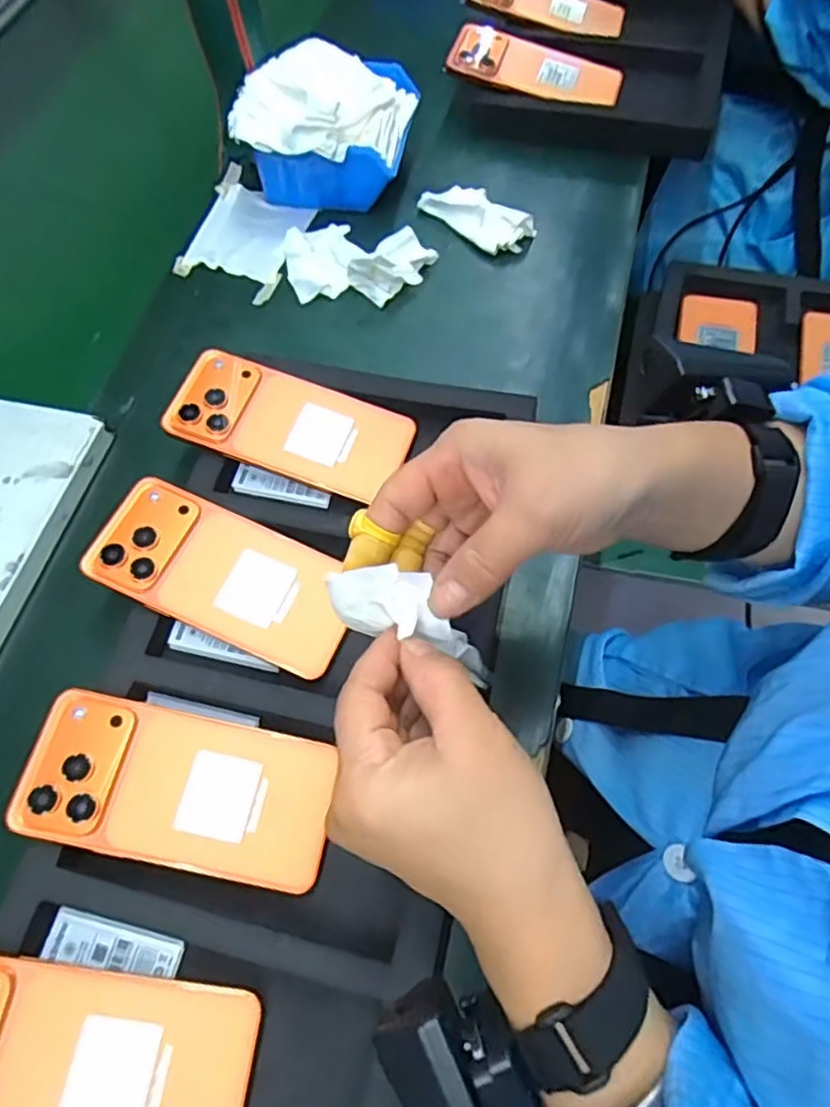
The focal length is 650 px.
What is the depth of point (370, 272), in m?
0.53
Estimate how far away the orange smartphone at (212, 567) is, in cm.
40.1
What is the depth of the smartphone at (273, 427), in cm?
45.1
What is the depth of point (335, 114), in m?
0.53
